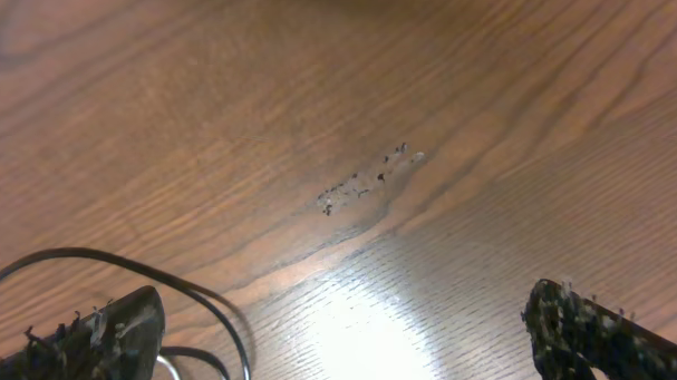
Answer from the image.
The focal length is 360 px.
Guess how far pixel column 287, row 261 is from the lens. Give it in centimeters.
Close to 26.3 cm.
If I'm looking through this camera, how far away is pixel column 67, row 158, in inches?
Roughly 10.0 in.
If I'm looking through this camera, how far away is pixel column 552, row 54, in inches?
About 9.4 in.
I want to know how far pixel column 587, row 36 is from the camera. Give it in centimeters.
23.6 cm, roughly.
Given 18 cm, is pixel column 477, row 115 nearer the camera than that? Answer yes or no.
no
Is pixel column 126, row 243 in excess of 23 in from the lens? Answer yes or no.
no
